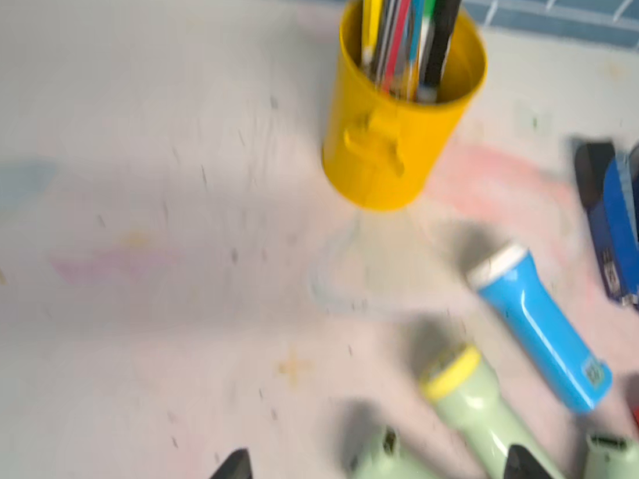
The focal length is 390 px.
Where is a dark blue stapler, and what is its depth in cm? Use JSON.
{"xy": [620, 185], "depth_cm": 34.5}
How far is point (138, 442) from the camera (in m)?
0.227
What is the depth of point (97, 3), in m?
0.355
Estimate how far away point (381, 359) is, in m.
0.273
